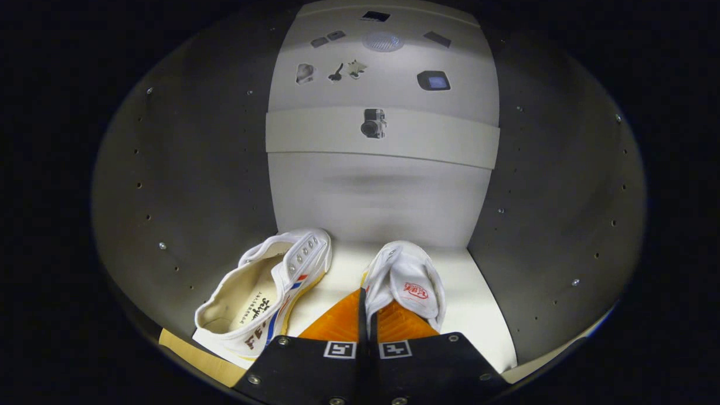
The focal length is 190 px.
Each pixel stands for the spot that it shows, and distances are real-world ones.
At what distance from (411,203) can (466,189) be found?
0.276 feet

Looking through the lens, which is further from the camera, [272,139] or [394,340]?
[272,139]

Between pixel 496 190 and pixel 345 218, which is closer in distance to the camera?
pixel 496 190

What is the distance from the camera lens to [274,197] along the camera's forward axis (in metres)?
0.28

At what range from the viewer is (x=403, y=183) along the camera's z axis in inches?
9.86

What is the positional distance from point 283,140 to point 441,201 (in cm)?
24.4

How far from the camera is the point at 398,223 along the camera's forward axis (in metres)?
0.28

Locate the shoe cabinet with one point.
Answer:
(184,186)

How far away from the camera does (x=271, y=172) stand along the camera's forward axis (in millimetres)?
265

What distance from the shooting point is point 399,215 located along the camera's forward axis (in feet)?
0.89

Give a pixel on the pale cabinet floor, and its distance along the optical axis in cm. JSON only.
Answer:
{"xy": [472, 303], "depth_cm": 16.7}

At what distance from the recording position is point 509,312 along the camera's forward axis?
129 mm

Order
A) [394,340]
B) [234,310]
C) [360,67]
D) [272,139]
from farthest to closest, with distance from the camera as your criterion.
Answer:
[272,139]
[360,67]
[234,310]
[394,340]

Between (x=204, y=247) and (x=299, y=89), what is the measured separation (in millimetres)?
257

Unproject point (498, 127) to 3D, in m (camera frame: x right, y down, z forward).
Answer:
(0.192, -0.125, 0.198)

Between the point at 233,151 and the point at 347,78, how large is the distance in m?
0.18

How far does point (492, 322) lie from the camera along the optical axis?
5.22 inches

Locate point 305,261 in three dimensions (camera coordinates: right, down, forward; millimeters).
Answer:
(-54, 66, 174)

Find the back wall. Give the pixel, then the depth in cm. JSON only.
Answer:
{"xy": [378, 197], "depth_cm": 26.3}

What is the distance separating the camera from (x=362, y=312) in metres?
0.10
